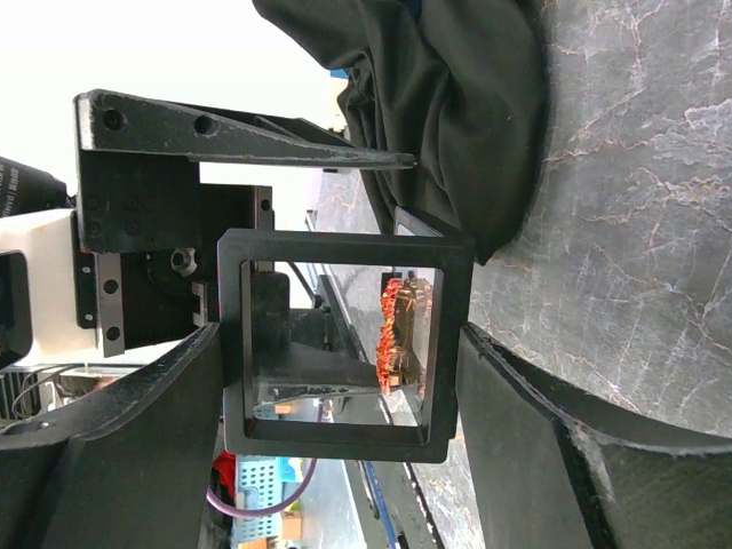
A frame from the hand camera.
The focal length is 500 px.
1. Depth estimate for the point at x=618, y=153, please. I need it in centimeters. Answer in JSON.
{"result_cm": 17.4}
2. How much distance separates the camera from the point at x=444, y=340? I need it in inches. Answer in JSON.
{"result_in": 5.6}
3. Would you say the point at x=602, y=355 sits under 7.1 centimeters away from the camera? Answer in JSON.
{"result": false}
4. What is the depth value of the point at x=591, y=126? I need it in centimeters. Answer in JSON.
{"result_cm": 18.7}
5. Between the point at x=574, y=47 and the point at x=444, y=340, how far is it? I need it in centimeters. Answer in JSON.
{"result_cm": 13.6}
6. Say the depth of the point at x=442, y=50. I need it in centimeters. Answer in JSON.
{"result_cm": 26.2}
